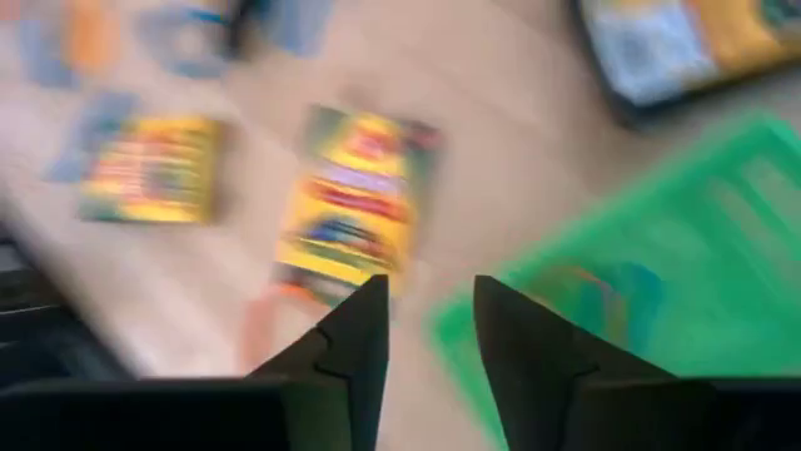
the crayon box at [351, 199] sideways distance from gripper:
4 cm to the left
end effector approach offset of the green basket at [651, 276]:
8 cm
the crayon box at [351, 199] forward distance from tips along the approach axis:
13 cm
the green basket at [651, 276] left or right of hand:
right
